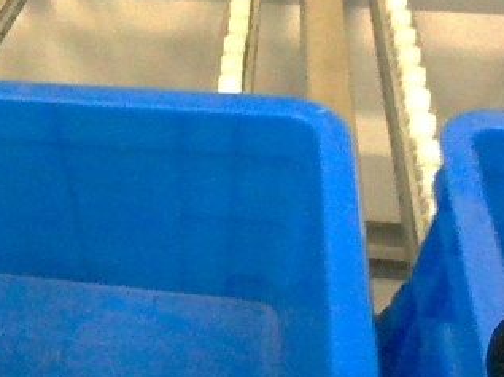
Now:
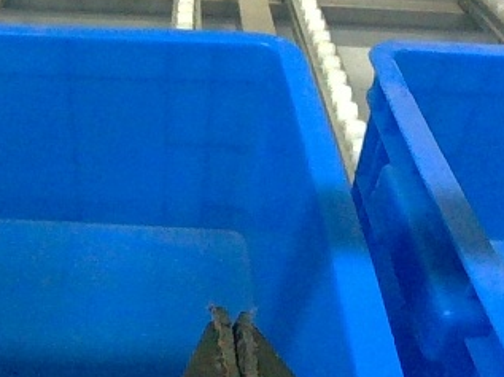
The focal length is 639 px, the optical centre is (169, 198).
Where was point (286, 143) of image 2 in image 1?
[316, 265]
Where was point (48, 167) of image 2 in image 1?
[48, 230]
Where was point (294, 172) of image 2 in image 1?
[320, 317]
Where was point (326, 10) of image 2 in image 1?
out of view
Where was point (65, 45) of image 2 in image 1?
[54, 111]
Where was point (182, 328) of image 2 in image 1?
out of view
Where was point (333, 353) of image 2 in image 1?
out of view
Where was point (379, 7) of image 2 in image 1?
out of view
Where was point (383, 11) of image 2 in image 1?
out of view
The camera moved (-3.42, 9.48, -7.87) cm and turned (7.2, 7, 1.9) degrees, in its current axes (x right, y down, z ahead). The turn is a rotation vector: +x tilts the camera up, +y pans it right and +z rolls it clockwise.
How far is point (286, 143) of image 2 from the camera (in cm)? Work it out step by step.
Match in image 1: (316, 265)
Lens distortion: small
Without the rotation = (316, 265) rotated by (-7.2, -7, -1.9) degrees = (241, 342)
Disparity in y = 342 - 143 = 199 px
Pixels from centre = 342 - 198 = 144 px
Depth = (focal length * move down - pixels from centre * move ahead) / disparity = (639 * 9.48 - 144 * (-7.87)) / 199 = (6057.72 - (-1133.28)) / 199 = 7191 / 199 = 36.1 cm
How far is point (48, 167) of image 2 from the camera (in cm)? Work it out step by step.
Match in image 1: (48, 230)
Lens distortion: small
Without the rotation = (48, 230) rotated by (-7.2, -7, -1.9) degrees = (-35, 319)
Disparity in y = 319 - 167 = 152 px
Pixels from centre = 319 - 198 = 121 px
Depth = (focal length * move down - pixels from centre * move ahead) / disparity = (639 * 9.48 - 121 * (-7.87)) / 152 = (6057.72 - (-952.27)) / 152 = 7009.99 / 152 = 46.1 cm
